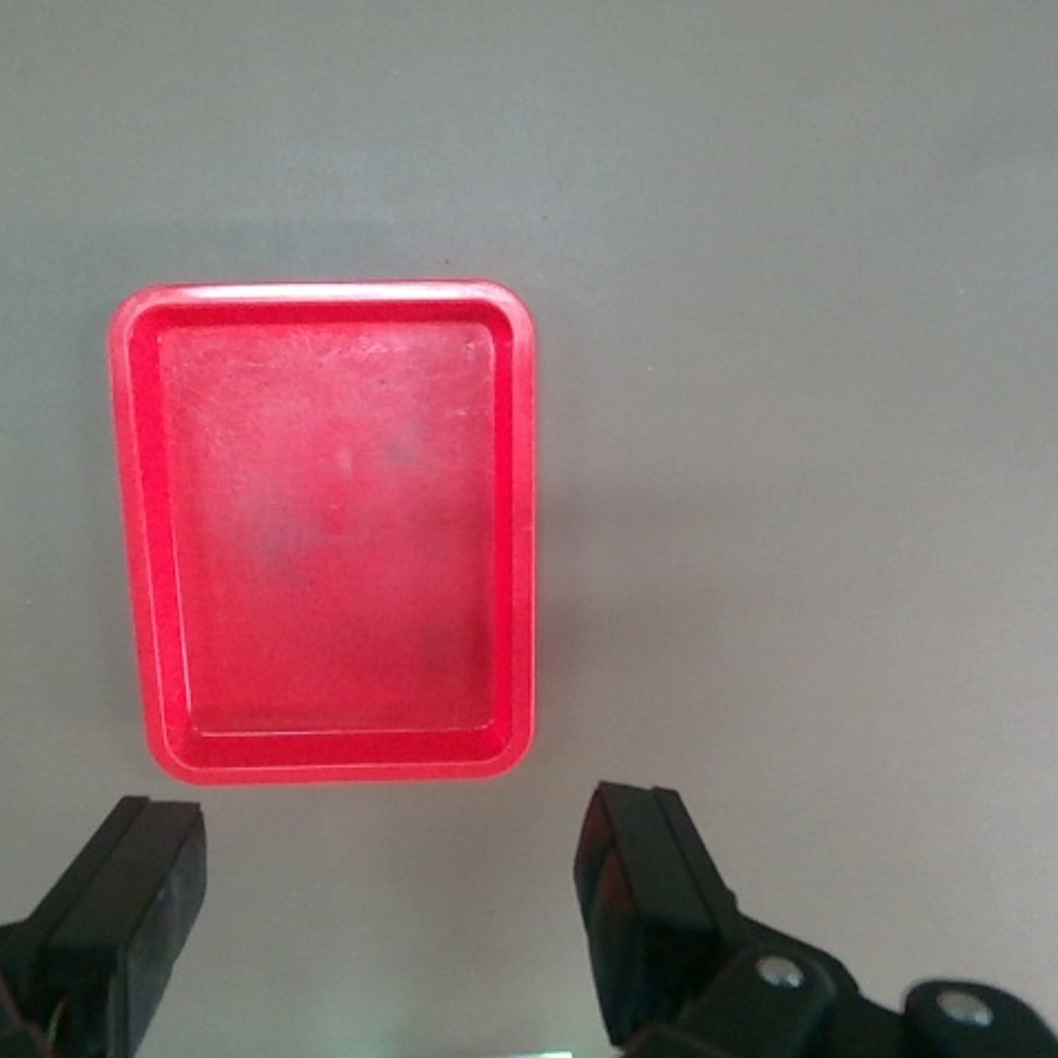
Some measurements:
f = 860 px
The red tray at (327,471): how wide? Report lengths in millimeters. Answer: 265
How far away from the viewer does the red tray at (327,471) sit? Report lengths in millimeters. Answer: 576
